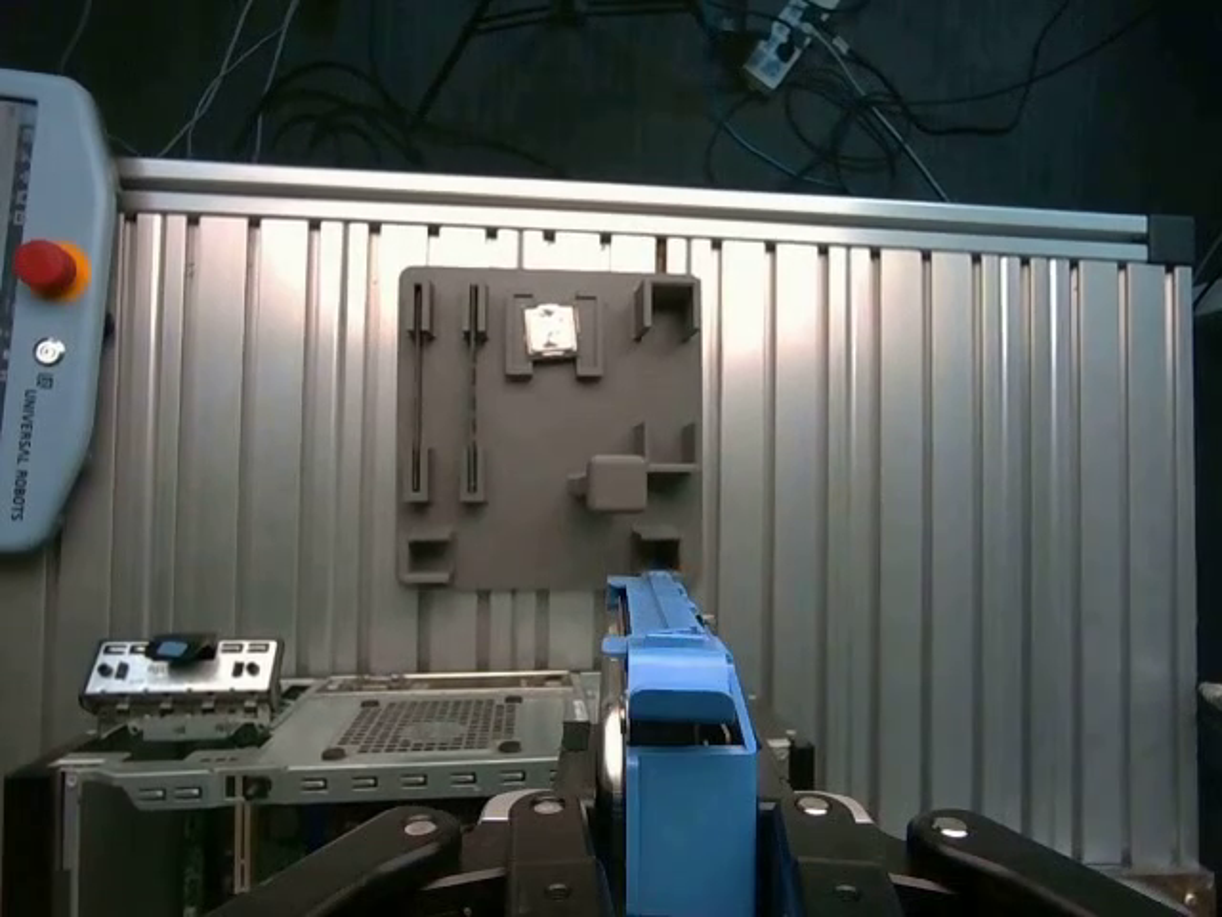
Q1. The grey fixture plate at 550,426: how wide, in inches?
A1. Best guess: 8.0 in.

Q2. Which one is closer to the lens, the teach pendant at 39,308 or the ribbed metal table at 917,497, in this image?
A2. The teach pendant is the nearer one.

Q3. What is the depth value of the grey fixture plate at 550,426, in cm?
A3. 51.7 cm from the camera.

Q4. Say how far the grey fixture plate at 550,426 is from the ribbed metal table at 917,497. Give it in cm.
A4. About 27.4 cm apart.

